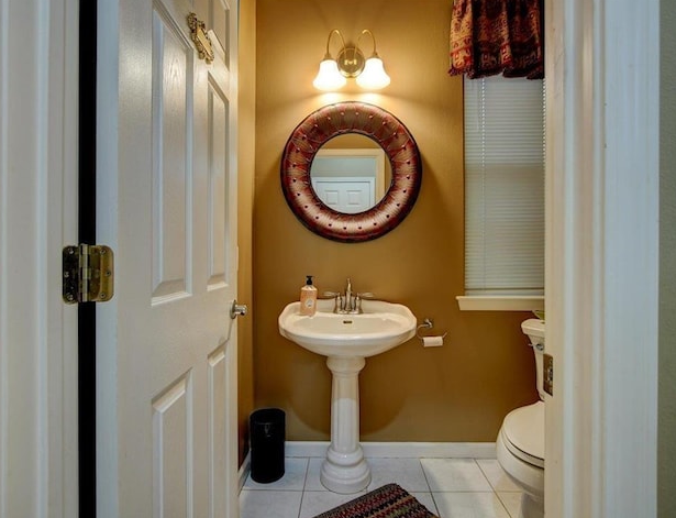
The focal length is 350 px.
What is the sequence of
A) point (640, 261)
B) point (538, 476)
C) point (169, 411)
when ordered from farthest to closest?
point (538, 476), point (169, 411), point (640, 261)

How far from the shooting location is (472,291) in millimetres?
1921

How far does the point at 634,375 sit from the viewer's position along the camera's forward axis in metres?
0.44

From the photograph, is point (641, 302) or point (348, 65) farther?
point (348, 65)

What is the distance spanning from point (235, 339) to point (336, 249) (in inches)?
33.0

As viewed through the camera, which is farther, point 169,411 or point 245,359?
point 245,359

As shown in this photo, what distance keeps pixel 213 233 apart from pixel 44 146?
55cm

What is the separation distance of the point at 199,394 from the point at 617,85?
1.03m

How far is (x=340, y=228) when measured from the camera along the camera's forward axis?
1.87m

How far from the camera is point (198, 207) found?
0.92m

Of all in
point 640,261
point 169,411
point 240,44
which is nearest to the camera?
point 640,261

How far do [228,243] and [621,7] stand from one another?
103cm

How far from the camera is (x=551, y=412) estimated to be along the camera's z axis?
1.75 ft

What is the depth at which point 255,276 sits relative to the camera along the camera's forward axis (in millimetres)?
1923

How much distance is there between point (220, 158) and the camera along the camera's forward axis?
109 centimetres

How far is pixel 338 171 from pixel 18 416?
1.66 m

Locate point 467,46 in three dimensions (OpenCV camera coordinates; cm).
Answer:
(65, -106, 178)

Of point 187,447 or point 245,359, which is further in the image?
point 245,359

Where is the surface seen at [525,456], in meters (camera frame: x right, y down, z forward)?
(0.61, 0.64, 1.14)

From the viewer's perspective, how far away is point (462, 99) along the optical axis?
1.92m

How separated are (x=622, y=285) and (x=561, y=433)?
23 cm

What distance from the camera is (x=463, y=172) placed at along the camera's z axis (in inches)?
75.2

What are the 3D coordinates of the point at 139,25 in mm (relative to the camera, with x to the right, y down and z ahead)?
(-362, -423, 648)
